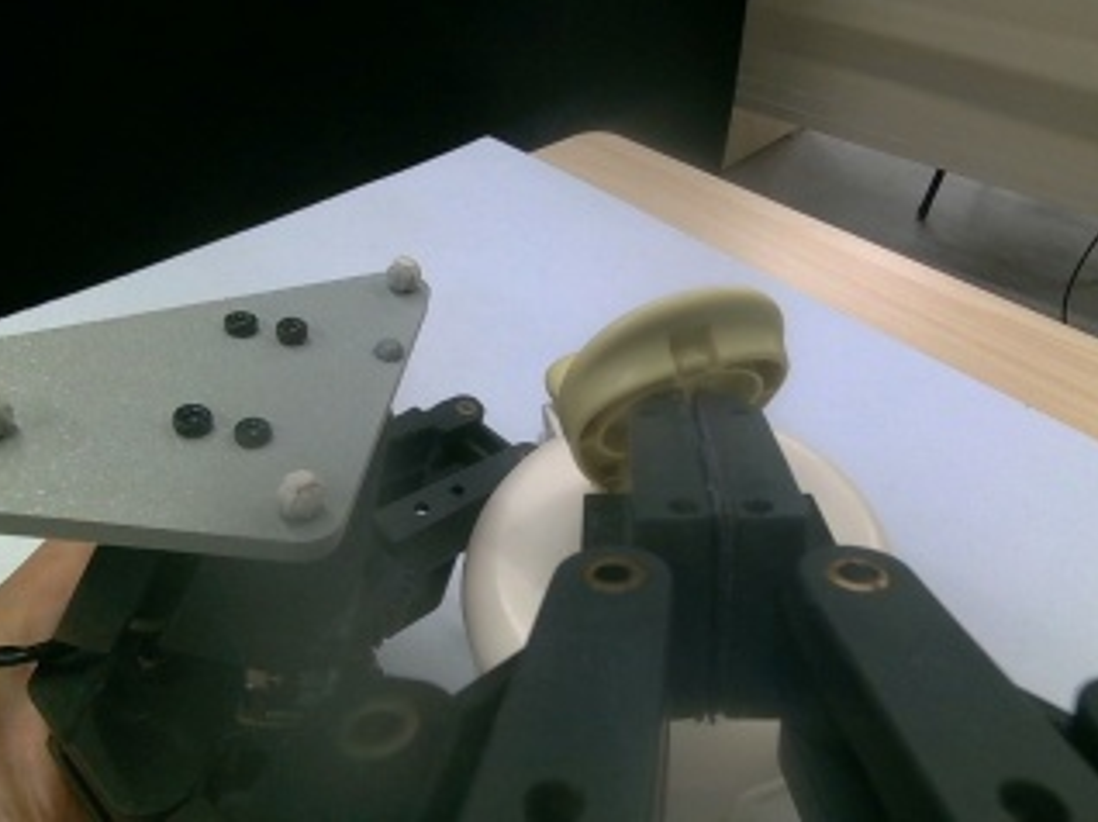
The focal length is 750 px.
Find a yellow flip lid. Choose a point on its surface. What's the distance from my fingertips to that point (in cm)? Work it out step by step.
Where the fingertips would meet: pixel (679, 450), depth ≈ 11.2 cm
Yellow flip lid: pixel (675, 378), depth ≈ 10.1 cm
Ahead = object depth - fingertip depth = 10.1 - 11.2 = -1.1 cm
Right of the fingertips ≈ -0.1 cm
Down from the fingertips ≈ -1.0 cm
Straight-line distance = √(ahead² + right² + down²) = √((-1.1)² + (-0.1)² + (-1.0)²) = 1.5 cm
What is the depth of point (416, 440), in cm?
18.2
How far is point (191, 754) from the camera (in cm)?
11.3
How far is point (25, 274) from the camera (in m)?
0.64
